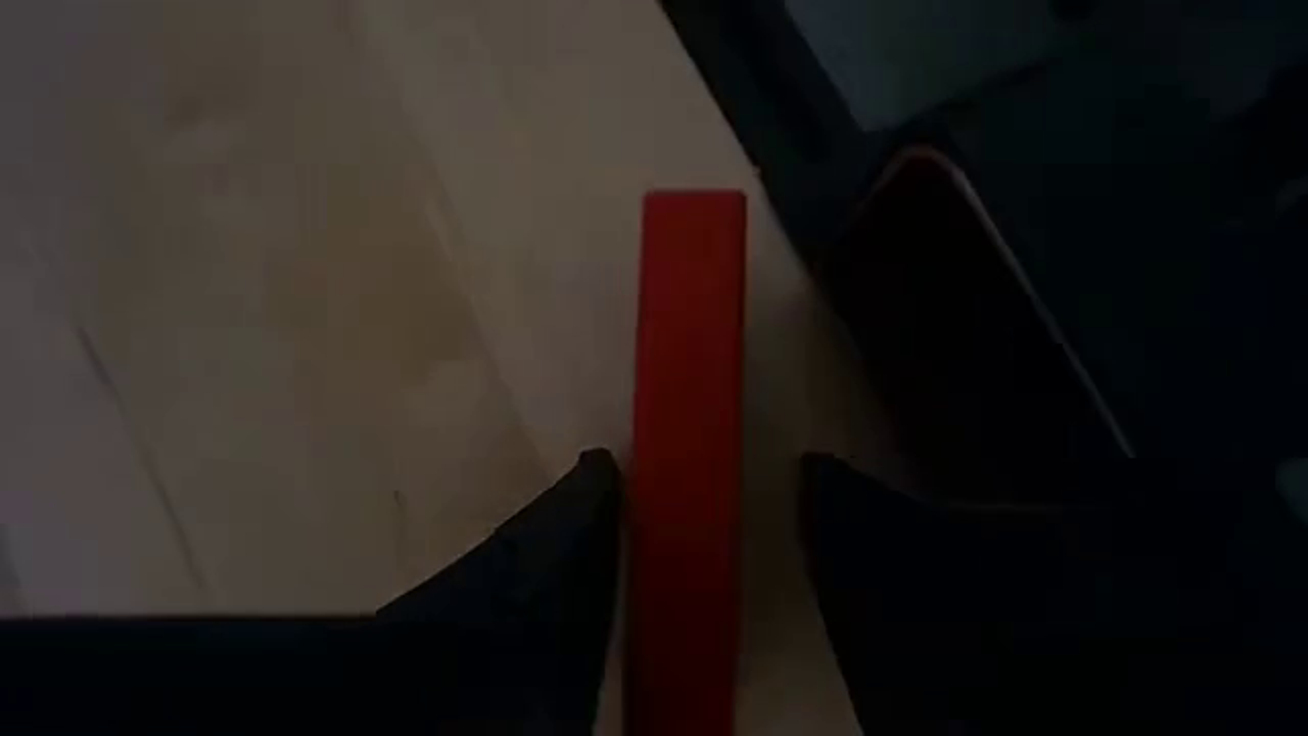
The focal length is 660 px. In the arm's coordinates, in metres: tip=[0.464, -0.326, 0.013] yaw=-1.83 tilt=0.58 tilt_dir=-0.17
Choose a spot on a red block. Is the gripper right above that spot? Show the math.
Red block: at (683, 591)
Spot straight below the gripper: (719, 489)
Gap right in the image ≈ -0.005 m
Gap up in the image ≈ -0.015 m
Image right, in the arm's axes = (cos(yaw), sin(yaw)) = (cos(-1.83), sin(-1.83)) = (-0.256, -0.967)
Image up, in the arm's axes = (-sin(yaw), cos(yaw)) = (0.967, -0.256)
Move = gap right × image right + gap up × image up = -0.005 × (-0.256, -0.967) + (-0.015) × (0.967, -0.256) = (-0.013, 0.009) m
Target = tip + move = (0.464, -0.326) + (-0.013, 0.009) = (0.451, -0.317) m
Distance to move = √((-0.013)² + 0.009²) = 0.016 m
Lined up (within 0.02 m)? 0.016 < 0.02, so yes
